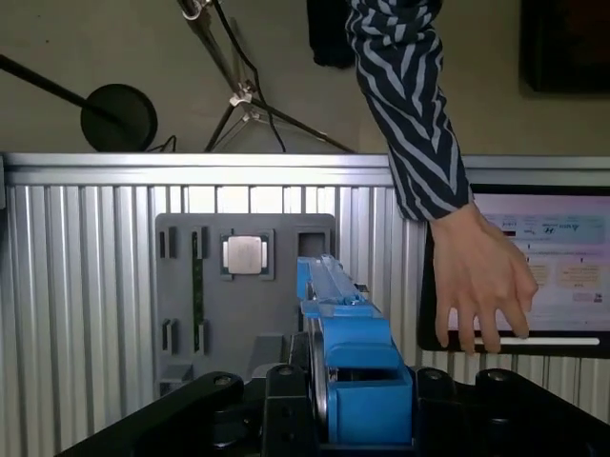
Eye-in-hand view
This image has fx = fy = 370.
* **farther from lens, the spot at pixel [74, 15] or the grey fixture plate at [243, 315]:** the spot at pixel [74, 15]
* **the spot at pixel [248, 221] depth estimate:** 17 inches
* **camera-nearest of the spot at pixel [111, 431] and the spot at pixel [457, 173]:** the spot at pixel [111, 431]
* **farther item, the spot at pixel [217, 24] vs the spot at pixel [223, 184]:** the spot at pixel [217, 24]
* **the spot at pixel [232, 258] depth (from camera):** 17 inches
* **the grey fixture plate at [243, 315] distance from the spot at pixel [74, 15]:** 52 inches
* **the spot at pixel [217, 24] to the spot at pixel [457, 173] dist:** 45 inches
